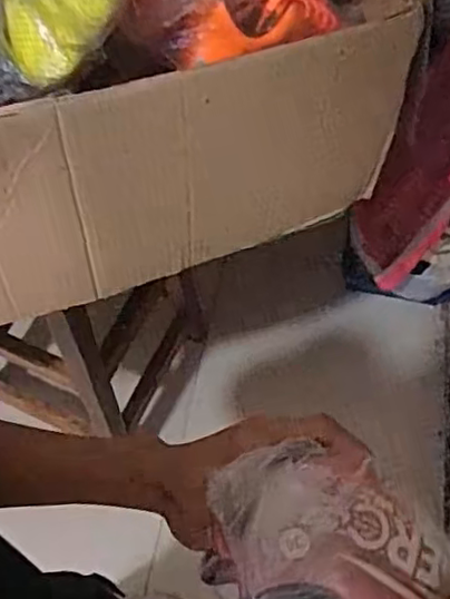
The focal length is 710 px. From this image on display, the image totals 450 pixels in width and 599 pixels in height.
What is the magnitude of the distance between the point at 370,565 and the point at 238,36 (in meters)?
0.448

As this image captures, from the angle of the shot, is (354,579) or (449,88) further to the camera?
(449,88)

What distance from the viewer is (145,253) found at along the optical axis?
727 millimetres

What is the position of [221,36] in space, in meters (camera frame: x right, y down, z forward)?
(-0.003, -0.218, 0.588)

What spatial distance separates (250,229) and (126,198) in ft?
0.524

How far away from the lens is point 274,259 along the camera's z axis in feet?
5.578

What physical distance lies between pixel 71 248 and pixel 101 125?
14.5cm

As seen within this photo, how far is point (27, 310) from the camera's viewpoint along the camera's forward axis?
74.0 cm

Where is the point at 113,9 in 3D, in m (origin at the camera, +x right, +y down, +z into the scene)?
(-0.080, -0.208, 0.511)

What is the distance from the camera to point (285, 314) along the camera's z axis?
5.806 ft

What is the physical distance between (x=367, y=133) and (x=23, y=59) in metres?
0.325

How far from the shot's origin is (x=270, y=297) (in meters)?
1.757

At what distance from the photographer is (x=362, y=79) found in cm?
65.2

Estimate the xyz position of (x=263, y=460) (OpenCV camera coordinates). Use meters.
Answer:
(0.018, 0.076, 0.340)

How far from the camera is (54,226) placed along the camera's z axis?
0.658 metres

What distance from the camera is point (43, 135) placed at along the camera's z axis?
576mm

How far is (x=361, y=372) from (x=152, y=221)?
1.167m

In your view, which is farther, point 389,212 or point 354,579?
point 389,212

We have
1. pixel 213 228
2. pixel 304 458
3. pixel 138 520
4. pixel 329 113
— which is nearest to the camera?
pixel 304 458

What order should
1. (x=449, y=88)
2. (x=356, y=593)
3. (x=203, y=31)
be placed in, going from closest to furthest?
(x=356, y=593), (x=203, y=31), (x=449, y=88)

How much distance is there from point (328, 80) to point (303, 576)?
46.9 cm

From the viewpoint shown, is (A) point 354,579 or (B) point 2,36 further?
(B) point 2,36

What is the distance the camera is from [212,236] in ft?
2.440
